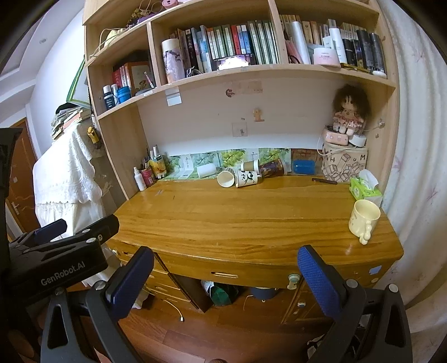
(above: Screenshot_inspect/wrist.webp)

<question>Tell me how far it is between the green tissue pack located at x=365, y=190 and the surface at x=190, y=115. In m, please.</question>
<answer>0.843 meters.</answer>
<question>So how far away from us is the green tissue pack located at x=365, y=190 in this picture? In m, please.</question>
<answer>0.466 meters.</answer>
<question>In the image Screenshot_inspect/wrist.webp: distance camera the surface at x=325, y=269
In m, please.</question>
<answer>0.080 meters.</answer>
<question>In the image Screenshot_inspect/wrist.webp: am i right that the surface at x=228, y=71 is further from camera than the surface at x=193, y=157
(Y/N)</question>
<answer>N.</answer>
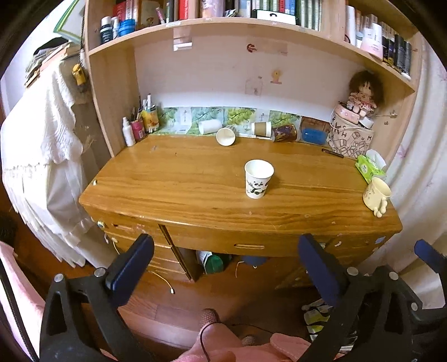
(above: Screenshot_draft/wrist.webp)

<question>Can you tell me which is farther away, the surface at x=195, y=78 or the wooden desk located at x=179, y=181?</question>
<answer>The surface at x=195, y=78.</answer>
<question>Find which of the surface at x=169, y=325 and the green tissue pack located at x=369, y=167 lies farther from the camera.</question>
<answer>The surface at x=169, y=325.</answer>
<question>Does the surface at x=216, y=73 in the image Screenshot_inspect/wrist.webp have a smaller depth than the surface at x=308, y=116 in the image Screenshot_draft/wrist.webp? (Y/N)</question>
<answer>Y.</answer>
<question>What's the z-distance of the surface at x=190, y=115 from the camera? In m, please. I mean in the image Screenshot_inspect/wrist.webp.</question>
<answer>0.792 meters.</answer>
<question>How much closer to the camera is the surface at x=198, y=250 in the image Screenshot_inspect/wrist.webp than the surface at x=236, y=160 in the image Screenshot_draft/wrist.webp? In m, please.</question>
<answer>0.113 meters.</answer>
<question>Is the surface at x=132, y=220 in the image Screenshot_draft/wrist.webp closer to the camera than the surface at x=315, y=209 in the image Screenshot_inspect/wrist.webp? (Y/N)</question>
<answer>Y.</answer>
